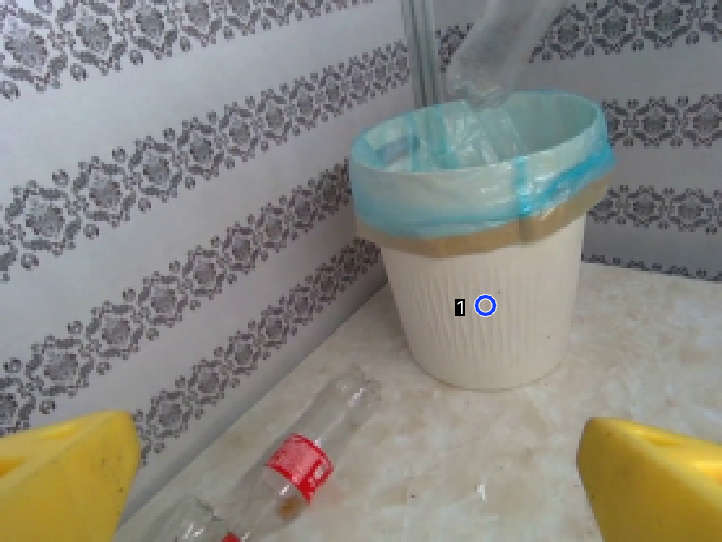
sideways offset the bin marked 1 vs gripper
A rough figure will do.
right 13 cm
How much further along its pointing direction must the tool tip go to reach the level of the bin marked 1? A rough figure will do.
~34 cm
